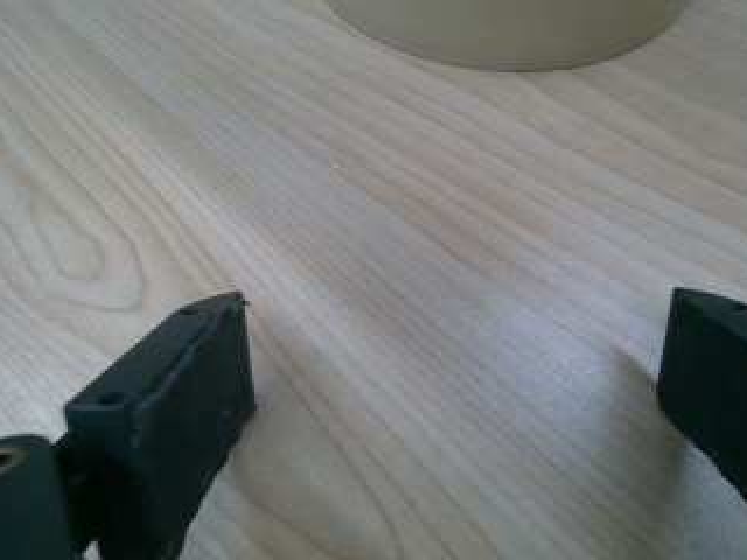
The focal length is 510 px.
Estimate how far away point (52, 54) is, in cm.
15.1
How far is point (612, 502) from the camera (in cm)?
9.2
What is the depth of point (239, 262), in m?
0.12
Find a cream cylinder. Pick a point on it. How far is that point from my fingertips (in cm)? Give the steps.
Where the fingertips would meet: at (452, 309), depth ≈ 11.2 cm
Cream cylinder: at (517, 36), depth ≈ 13.8 cm
Forward = object depth - fingertip depth = 13.8 - 11.2 = 2.6 cm
Right of the fingertips ≈ 2.0 cm
Down from the fingertips ≈ -7.3 cm
Distance = √(forward² + right² + down²) = √(2.6² + 2.0² + (-7.3)²) = 8.0 cm
